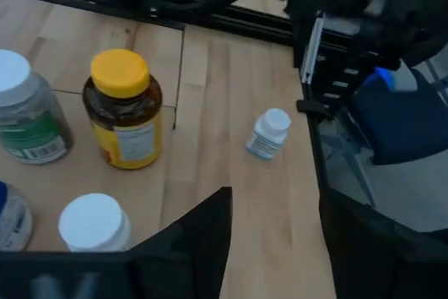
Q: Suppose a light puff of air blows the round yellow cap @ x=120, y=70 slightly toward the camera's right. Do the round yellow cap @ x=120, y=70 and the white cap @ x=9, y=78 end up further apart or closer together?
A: further apart
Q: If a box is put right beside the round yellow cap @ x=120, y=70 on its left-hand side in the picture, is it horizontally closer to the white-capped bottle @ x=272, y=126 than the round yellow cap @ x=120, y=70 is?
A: no
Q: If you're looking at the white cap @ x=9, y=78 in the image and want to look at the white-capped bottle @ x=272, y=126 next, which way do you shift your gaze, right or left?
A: right
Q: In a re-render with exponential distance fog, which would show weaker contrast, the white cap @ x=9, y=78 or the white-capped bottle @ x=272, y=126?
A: the white-capped bottle
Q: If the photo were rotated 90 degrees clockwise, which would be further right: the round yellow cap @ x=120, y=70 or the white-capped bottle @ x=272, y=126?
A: the round yellow cap
